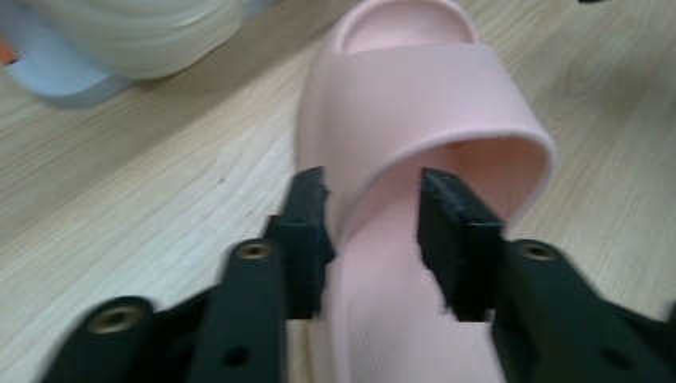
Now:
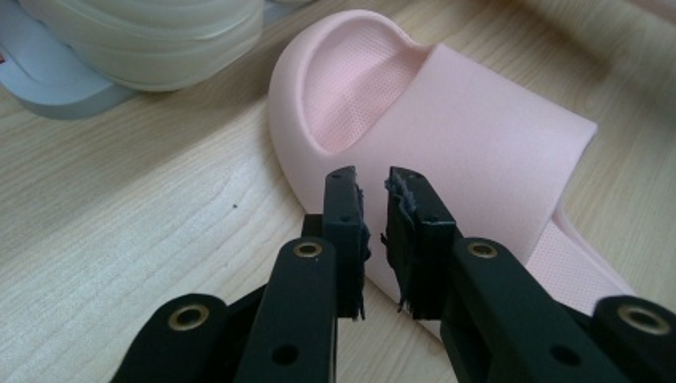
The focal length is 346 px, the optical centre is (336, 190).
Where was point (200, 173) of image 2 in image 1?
[190, 151]
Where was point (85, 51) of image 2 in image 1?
[82, 46]
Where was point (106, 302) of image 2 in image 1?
[107, 265]
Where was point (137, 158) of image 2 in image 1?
[135, 140]
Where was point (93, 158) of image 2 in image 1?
[96, 142]
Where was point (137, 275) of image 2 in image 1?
[135, 242]
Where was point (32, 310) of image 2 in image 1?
[47, 271]
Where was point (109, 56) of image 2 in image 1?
[101, 48]
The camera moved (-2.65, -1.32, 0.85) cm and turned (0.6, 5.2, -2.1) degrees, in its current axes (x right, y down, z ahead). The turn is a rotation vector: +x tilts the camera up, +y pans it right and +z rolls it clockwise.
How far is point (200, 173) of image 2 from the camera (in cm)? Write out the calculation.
Match in image 1: (190, 151)
Lens distortion: small
Corrected for the turn = (190, 151) rotated by (-0.6, -5.2, 2.1) degrees = (153, 147)
Parallax in x = 153 - 200 = -47 px
Pixels from centre = 153 - 336 = -183 px
Depth = (focal length × move right - pixels from centre × move ahead) / parallax = (346 × (-2.65) - (-183) × 0.85) / (-47) = (-916.9 - (-155.55)) / (-47) = -761.35 / (-47) = 16.2 cm
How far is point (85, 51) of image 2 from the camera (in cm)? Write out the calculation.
Match in image 1: (82, 46)
Lens distortion: small
Corrected for the turn = (82, 46) rotated by (-0.6, -5.2, 2.1) degrees = (37, 29)
Parallax in x = 37 - 85 = -48 px
Pixels from centre = 37 - 336 = -299 px
Depth = (focal length × move right - pixels from centre × move ahead) / parallax = (346 × (-2.65) - (-299) × 0.85) / (-48) = (-916.9 - (-254.15)) / (-48) = -662.75 / (-48) = 13.8 cm
